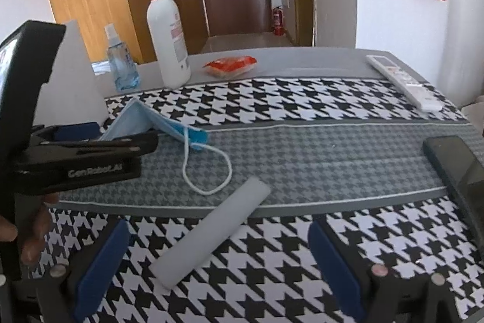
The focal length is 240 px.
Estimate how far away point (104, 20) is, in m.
1.195
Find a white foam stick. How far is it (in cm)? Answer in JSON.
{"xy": [224, 220], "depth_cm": 16.5}
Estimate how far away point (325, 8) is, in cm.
139.2
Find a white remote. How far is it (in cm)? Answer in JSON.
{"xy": [402, 78], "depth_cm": 27.7}
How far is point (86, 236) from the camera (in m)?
0.179
